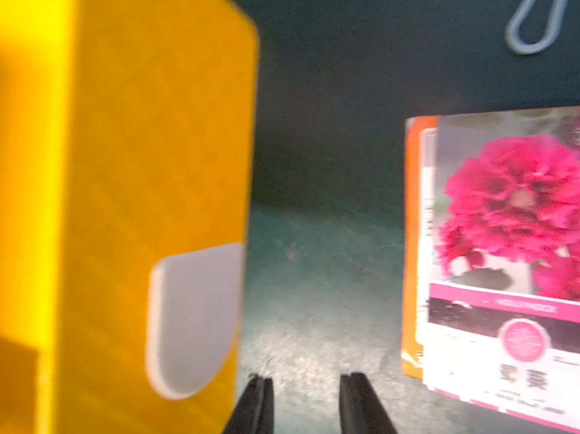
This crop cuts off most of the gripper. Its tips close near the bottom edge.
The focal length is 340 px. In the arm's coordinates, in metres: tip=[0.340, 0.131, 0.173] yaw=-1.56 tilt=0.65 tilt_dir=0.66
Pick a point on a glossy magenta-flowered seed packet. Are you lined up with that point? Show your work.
Glossy magenta-flowered seed packet: at (532, 281)
Going straight down, the gripper lands at: (403, 297)
Offset right in the image ≈ 0.076 m
Offset up in the image ≈ 0.016 m
Image right, in the arm's axes = (cos(yaw), sin(yaw)) = (cos(-1.56), sin(-1.56)) = (0.011, -1.000)
Image up, in the arm's axes = (-sin(yaw), cos(yaw)) = (1.000, 0.011)
Move = offset right * image right + offset up * image up = 0.076 * (0.011, -1.000) + 0.016 * (1.000, 0.011) = (0.017, -0.076) m
Goal = tip + move = (0.340, 0.131) + (0.017, -0.076) = (0.357, 0.055) m
Distance to move = sqrt(0.017^2 + (-0.076)^2) = 0.078 m
Lined up (within 0.02 m)? 0.078 >= 0.02, so no
